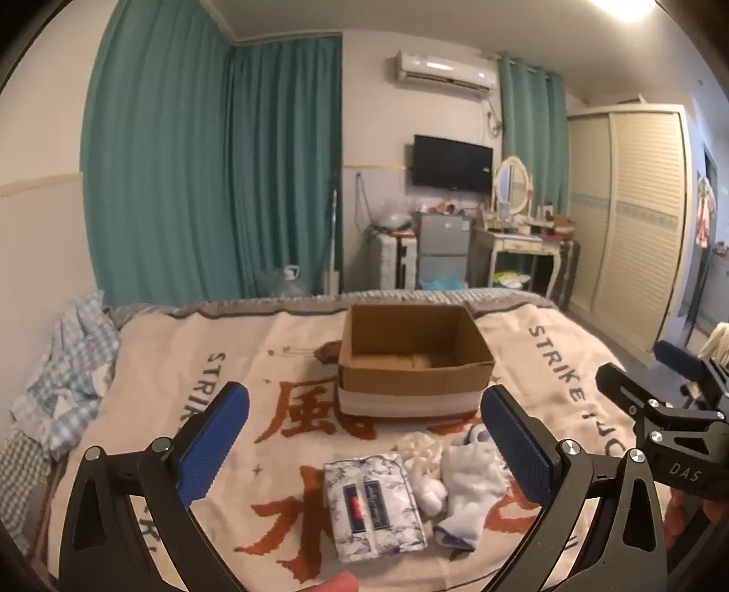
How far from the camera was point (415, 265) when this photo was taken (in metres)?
1.957

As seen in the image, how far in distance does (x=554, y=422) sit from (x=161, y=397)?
693mm

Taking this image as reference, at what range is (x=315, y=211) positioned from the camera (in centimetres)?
217.7

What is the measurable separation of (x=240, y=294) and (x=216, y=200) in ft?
2.826

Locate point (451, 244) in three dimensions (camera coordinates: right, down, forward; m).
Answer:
(0.656, -0.451, 1.945)

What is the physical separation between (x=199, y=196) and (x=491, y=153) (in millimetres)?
2272

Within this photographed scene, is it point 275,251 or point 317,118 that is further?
point 275,251

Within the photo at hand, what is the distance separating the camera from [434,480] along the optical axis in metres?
0.260

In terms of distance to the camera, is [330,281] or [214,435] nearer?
[214,435]

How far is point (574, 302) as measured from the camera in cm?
218.2

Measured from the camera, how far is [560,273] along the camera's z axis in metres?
2.055

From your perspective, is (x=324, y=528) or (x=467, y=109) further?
(x=467, y=109)

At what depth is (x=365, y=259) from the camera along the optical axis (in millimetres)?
2312

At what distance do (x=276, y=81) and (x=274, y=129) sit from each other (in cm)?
45.7

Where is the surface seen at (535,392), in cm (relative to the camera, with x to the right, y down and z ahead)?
(31.7, 15.7, 42.5)

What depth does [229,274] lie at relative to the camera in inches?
79.84

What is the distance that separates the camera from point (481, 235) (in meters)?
2.086

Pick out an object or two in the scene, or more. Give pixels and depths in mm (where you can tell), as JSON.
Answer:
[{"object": "floral pouch", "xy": [374, 510], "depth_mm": 210}, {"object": "cardboard box", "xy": [415, 364]}]
